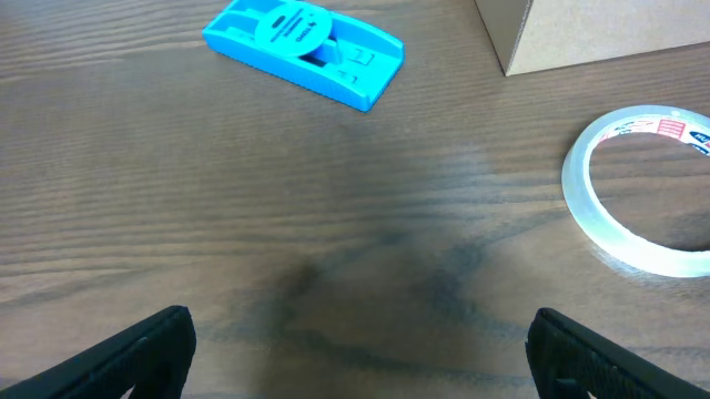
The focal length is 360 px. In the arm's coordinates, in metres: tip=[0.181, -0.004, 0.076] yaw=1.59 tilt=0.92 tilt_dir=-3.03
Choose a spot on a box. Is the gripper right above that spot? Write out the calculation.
Box: at (550, 33)
Going straight down, the gripper lands at: (377, 350)
Gap right in the image ≈ 0.109 m
Gap up in the image ≈ 0.172 m
Image right, in the arm's axes = (cos(yaw), sin(yaw)) = (cos(1.59), sin(1.59)) = (-0.019, 1.000)
Image up, in the arm's axes = (-sin(yaw), cos(yaw)) = (-1.000, -0.019)
Move = gap right * image right + gap up * image up = 0.109 * (-0.019, 1.000) + 0.172 * (-1.000, -0.019) = (-0.174, 0.106) m
New position = tip + move = (0.181, -0.004) + (-0.174, 0.106) = (0.007, 0.102) m
Distance to move = sqrt((-0.174)^2 + 0.106^2) = 0.204 m
Lined up (within 0.02 m)? 0.204 >= 0.02, so no
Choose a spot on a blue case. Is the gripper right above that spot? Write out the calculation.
Blue case: at (294, 39)
Going straight down, the gripper lands at: (377, 350)
Gap right in the image ≈ -0.048 m
Gap up in the image ≈ 0.188 m
Image right, in the arm's axes = (cos(yaw), sin(yaw)) = (cos(1.59), sin(1.59)) = (-0.019, 1.000)
Image up, in the arm's axes = (-sin(yaw), cos(yaw)) = (-1.000, -0.019)
Move = gap right * image right + gap up * image up = -0.048 * (-0.019, 1.000) + 0.188 * (-1.000, -0.019) = (-0.187, -0.052) m
New position = tip + move = (0.181, -0.004) + (-0.187, -0.052) = (-0.006, -0.056) m
Distance to move = sqrt((-0.187)^2 + (-0.052)^2) = 0.194 m
Lined up (within 0.02 m)? 0.194 >= 0.02, so no
